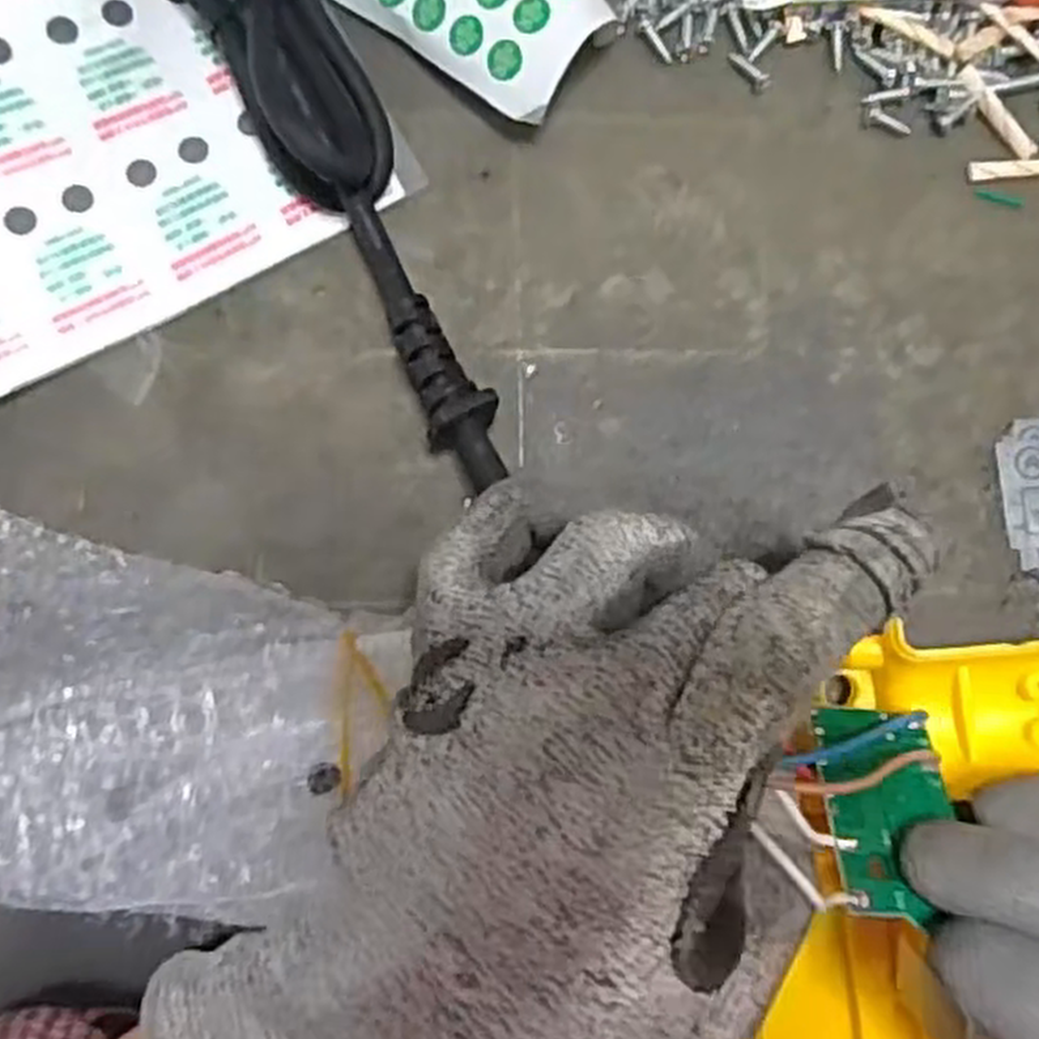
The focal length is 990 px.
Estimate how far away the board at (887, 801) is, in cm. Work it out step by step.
Edge pixels: (850, 708), (925, 929)
Actual size ≈ 5.1 cm
Size in pixels = √((925 - 850)² + (929 - 708)²) = 233 px
Depth = focal length · actual size / size in pixels = 990 · 5.1 / 233 = 21.7 cm
